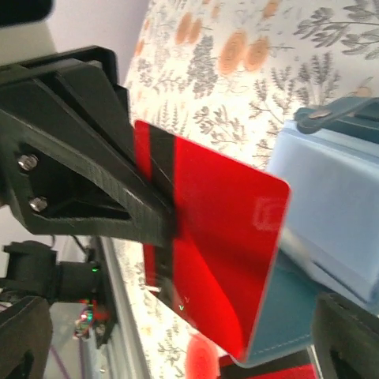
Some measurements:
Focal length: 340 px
Prompt: What's the distance to the red card at column 213, row 237 from the camera position?
Response: roughly 10.3 centimetres

Prompt: What's the distance to pixel column 131, row 219 from the camera position?
Response: roughly 11.7 centimetres

Prompt: What's the distance to pixel column 133, row 213 from the camera position?
Response: roughly 11.5 centimetres

Prompt: What's the distance to pixel column 244, row 23 from the camera position?
Response: roughly 31.2 centimetres

Prompt: What's the distance to pixel column 188, row 66 from the camera position?
Response: roughly 40.2 centimetres

Prompt: What's the distance to pixel column 29, row 198 from the camera position?
Response: roughly 13.8 centimetres

Prompt: pixel column 279, row 194 or pixel column 137, row 207 nearer to camera
Response: pixel column 279, row 194

Prompt: Distance, pixel column 244, row 23 to the red card at column 213, row 237?
Response: roughly 27.1 centimetres

